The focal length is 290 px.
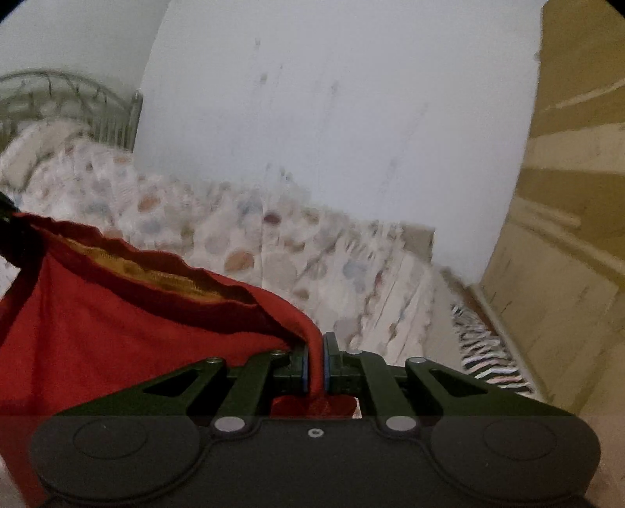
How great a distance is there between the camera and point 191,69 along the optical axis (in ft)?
4.434

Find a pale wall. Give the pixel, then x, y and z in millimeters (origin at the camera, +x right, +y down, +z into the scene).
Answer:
(333, 117), at (80, -742, 1283)

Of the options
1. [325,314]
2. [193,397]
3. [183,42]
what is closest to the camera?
[193,397]

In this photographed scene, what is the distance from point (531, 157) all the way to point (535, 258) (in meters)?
0.522

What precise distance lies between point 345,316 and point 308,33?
4.854 ft

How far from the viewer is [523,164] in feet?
3.474

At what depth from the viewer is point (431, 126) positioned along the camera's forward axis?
3.869ft

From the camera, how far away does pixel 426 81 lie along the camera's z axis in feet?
3.653

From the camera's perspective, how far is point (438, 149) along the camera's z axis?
1.202 metres

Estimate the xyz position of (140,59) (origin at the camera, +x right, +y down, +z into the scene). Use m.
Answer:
(-1.189, -1.422, 1.311)

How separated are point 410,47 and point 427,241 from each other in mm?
980

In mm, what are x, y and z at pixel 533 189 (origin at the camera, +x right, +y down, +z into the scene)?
(908, -336, 941)

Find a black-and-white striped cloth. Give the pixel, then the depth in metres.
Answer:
(488,359), 0.520 metres

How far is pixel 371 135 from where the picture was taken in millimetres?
1267

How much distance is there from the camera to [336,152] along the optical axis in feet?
4.377

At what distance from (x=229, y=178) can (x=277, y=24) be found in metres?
0.943

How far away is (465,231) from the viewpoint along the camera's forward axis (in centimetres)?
127.5

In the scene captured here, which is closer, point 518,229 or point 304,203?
point 518,229

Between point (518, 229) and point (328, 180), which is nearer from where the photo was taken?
point (518, 229)
